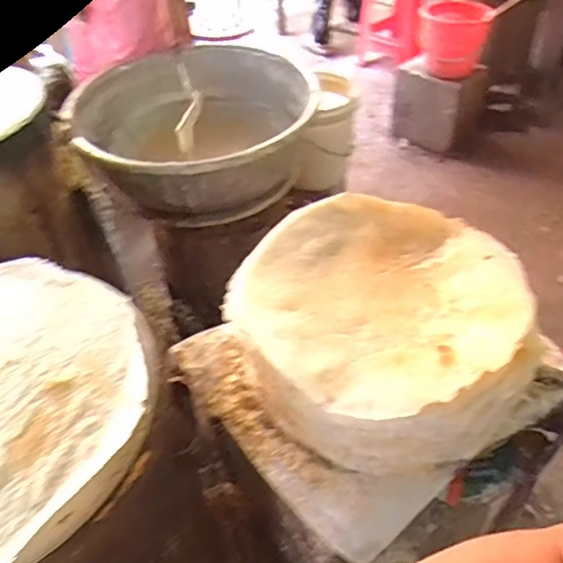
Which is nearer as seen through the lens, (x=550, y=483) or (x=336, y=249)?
(x=336, y=249)

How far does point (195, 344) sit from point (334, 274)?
0.883 ft

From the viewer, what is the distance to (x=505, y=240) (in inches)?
79.82

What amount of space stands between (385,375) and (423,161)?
184.9 centimetres

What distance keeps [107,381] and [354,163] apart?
1.86 metres

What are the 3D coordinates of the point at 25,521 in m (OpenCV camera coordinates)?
(-0.218, 0.203, 0.482)

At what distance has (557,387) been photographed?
30.41 inches

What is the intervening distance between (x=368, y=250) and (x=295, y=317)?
0.559 feet

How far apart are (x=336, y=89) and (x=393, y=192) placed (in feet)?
2.10

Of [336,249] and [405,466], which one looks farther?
[336,249]

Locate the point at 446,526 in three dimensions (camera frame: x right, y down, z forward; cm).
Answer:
(26.7, 39.8, 92.1)

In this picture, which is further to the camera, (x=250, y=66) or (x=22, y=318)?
(x=250, y=66)

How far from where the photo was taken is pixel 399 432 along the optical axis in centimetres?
62.7

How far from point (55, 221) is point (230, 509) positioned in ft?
2.25

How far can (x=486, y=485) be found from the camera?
3.085 feet

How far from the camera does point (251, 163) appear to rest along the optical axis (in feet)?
3.76

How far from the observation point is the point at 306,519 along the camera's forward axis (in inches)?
27.20

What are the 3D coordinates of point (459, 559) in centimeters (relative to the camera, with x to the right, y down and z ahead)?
(9.5, 14.9, 30.4)

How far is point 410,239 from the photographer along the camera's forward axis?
32.03 inches

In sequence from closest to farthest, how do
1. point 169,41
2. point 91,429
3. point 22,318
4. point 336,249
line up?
point 91,429 < point 22,318 < point 336,249 < point 169,41

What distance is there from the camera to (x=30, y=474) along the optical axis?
1.657 ft

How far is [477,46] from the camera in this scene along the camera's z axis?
2125mm

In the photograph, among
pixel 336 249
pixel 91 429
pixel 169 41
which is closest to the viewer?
pixel 91 429
